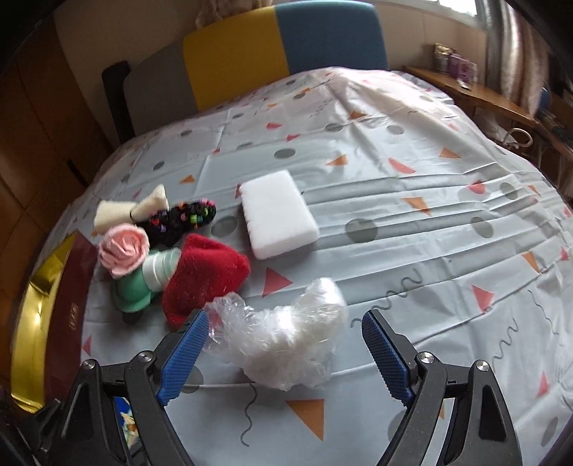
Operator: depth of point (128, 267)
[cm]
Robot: roughly 16.1 cm
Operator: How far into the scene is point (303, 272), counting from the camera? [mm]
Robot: roughly 180 mm
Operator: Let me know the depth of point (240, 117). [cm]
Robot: roughly 45.4 cm
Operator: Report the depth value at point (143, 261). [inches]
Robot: roughly 6.8 in
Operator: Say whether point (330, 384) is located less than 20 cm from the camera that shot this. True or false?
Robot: true
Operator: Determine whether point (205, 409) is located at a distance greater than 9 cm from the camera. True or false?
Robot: true
